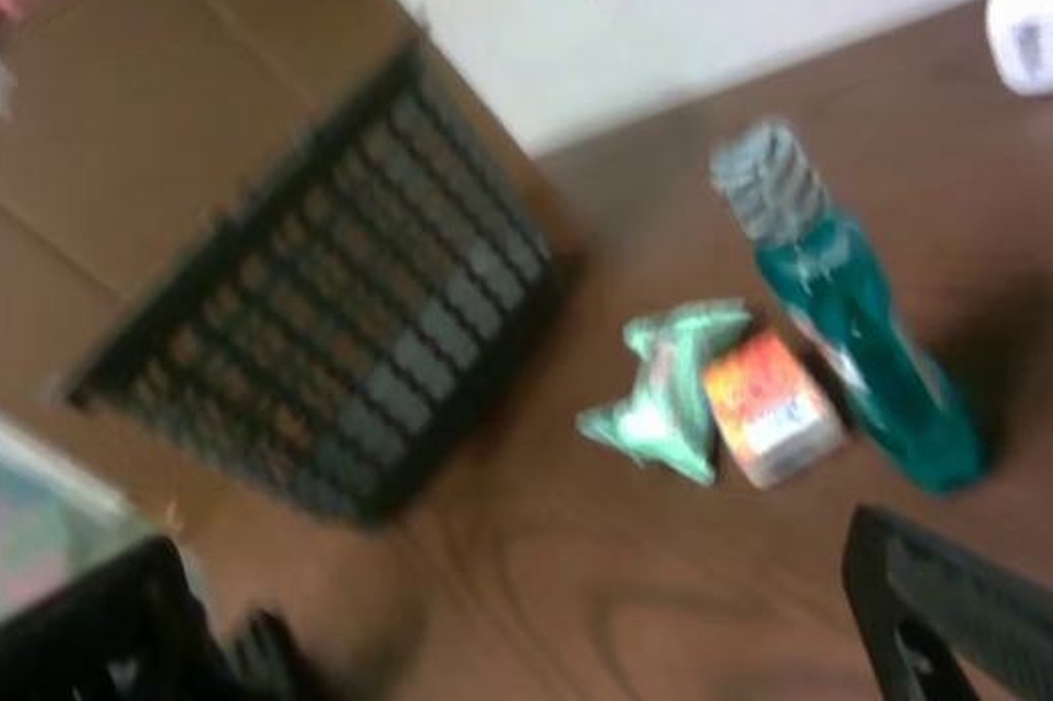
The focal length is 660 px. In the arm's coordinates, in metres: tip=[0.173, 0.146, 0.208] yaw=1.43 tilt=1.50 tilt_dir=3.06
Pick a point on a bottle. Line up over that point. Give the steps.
Bottle: at (815, 257)
Going straight down, the gripper lands: below the picture
Offset right in the picture: about 0.077 m
Offset up in the picture: about 0.151 m
Picture right, in the arm's axes = (cos(yaw), sin(yaw)) = (cos(1.43), sin(1.43)) = (0.140, 0.990)
Picture up, in the arm's axes = (-sin(yaw), cos(yaw)) = (-0.990, 0.140)
Move = offset right * picture right + offset up * picture up = 0.077 * (0.140, 0.990) + 0.151 * (-0.990, 0.140) = (-0.139, 0.097) m
Goal = tip + move = (0.173, 0.146) + (-0.139, 0.097) = (0.034, 0.243) m
Length of the move = sqrt((-0.139)^2 + 0.097^2) = 0.169 m
Lined up before moving (within 0.02 m)? 0.169 >= 0.02, so no
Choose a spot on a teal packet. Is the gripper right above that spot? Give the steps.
Teal packet: at (657, 425)
Going straight down, the gripper lands: below the picture
Offset right in the picture: about -0.031 m
Offset up in the picture: about 0.240 m
Picture right, in the arm's axes = (cos(yaw), sin(yaw)) = (cos(1.43), sin(1.43)) = (0.140, 0.990)
Picture up, in the arm's axes = (-sin(yaw), cos(yaw)) = (-0.990, 0.140)
Move = offset right * picture right + offset up * picture up = -0.031 * (0.140, 0.990) + 0.240 * (-0.990, 0.140) = (-0.242, 0.003) m
Goal = tip + move = (0.173, 0.146) + (-0.242, 0.003) = (-0.069, 0.149) m
Length of the move = sqrt((-0.242)^2 + 0.003^2) = 0.242 m
Lined up (within 0.02 m)? 0.242 >= 0.02, so no
